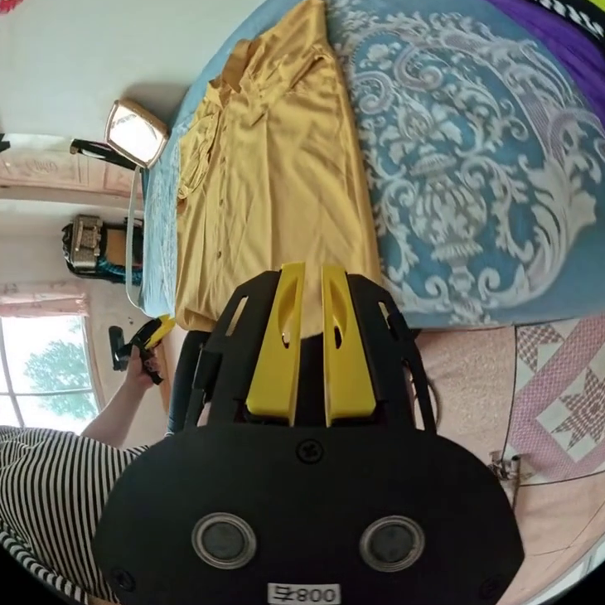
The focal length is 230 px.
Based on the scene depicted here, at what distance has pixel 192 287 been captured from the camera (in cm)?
60.8

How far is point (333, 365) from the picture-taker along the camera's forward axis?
0.243 feet

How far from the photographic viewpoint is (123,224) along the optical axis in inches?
87.82

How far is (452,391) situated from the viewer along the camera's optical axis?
2.288 ft

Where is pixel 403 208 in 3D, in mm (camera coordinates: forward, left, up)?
(217, -106, 97)

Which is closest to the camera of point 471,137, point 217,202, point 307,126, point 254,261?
point 471,137

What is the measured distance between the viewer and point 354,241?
0.846 feet

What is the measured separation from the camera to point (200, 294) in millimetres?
560

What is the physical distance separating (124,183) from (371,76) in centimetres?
242.9

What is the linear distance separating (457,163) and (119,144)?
1656 millimetres

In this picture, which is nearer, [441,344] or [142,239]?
[441,344]

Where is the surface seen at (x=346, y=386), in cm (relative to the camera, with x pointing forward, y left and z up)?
(6.8, -1.3, -2.6)

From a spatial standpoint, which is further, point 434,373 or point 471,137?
point 434,373

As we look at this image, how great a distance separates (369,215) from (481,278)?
0.136m

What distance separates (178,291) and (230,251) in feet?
1.110

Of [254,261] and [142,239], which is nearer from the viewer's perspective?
[254,261]

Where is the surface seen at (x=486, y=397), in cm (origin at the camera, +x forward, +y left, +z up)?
(61.4, -61.7, -34.5)

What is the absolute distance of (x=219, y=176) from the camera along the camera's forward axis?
0.492 metres

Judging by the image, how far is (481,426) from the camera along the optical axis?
62.0 centimetres

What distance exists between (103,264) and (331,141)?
2952 mm

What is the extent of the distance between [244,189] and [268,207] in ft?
0.323

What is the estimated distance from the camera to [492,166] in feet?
0.481

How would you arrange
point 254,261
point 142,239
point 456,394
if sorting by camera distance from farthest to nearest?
point 142,239, point 456,394, point 254,261
